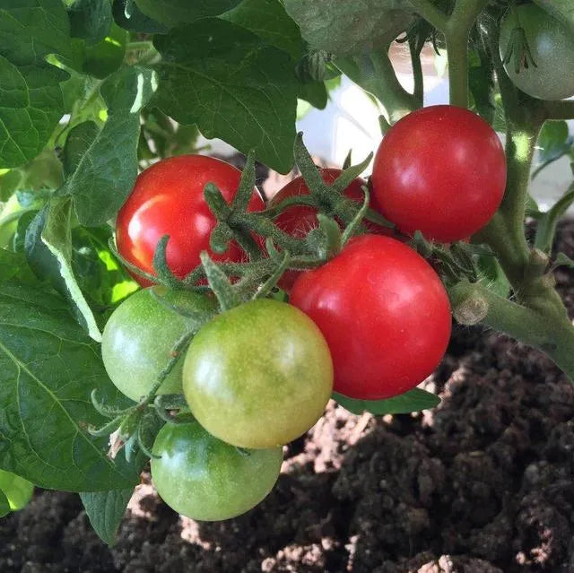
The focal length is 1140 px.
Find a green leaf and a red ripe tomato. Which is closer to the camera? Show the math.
Green leaf: pixel (112, 149), depth ≈ 30.6 cm
Red ripe tomato: pixel (378, 316), depth ≈ 25.0 cm
Comparison: 25.0 < 30.6
Closer: red ripe tomato
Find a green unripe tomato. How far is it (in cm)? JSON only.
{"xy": [258, 375], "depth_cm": 22.5}
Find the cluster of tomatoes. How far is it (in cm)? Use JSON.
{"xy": [321, 317], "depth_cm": 25.1}
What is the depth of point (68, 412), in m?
0.318
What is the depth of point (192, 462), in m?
0.276
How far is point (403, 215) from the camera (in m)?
0.296
